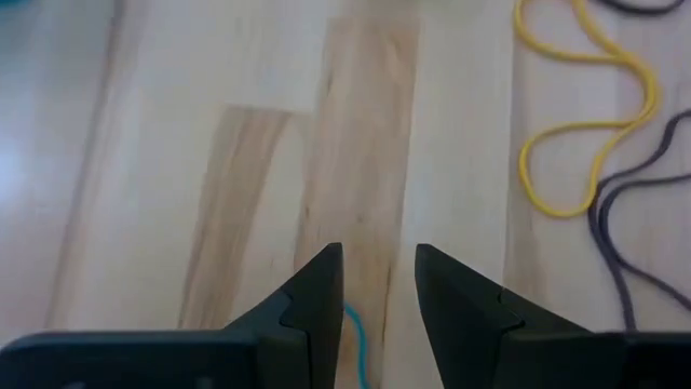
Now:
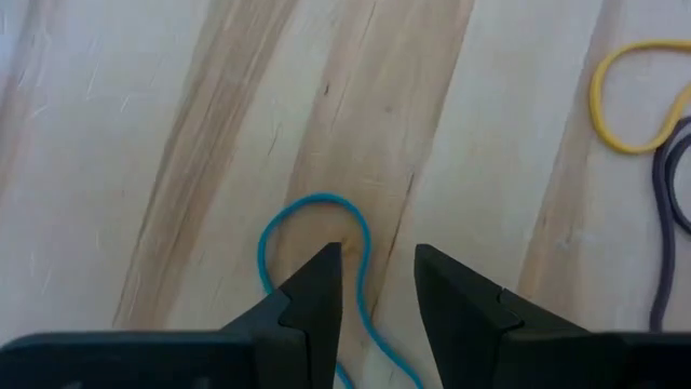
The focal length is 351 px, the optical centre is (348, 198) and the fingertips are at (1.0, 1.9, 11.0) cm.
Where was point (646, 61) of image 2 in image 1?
[558, 141]
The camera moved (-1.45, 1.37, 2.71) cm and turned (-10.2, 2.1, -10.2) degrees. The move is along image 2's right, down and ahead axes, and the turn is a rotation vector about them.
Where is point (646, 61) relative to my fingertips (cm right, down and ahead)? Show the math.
Same point in image 1: (558, 141)
Lens distortion: small
Without the rotation = (558, 141) rotated by (10.2, -2.1, 10.2) degrees = (560, 115)
Disparity in x = 560 - 646 = -86 px
Pixels from centre = 560 - 348 = 212 px
Depth = (focal length * move right - pixels from centre * move ahead) / disparity = (351 * (-1.45) - 212 * 2.71) / (-86) = (-508.95 - 574.52) / (-86) = -1083.47 / (-86) = 12.6 cm
Right of the camera = (x - centre x) * depth / focal length = (646 - 348) * 12.6 / 351 = 10.7 cm
Down from the camera = (y - centre y) * depth / focal length = (61 - 198) * 12.6 / 351 = -4.9 cm
Offset = (right, down, depth) - fingertips = (10.7, -4.9, 12.6) - (1.0, 1.9, 11.0) = (9.7, -6.8, 1.6) cm
Between the fingers? no
